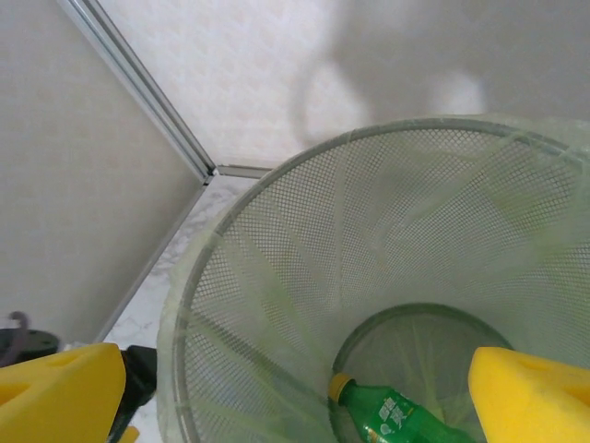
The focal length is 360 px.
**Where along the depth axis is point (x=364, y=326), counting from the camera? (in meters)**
roughly 0.458 meters

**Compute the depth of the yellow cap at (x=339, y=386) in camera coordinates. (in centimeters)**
roughly 40.5 centimeters

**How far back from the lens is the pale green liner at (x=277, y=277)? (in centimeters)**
roughly 31.5 centimeters

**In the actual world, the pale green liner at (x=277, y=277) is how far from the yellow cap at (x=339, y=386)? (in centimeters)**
roughly 17.5 centimeters

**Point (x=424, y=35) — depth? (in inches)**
roughly 15.7 inches

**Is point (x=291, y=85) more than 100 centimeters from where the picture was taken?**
no

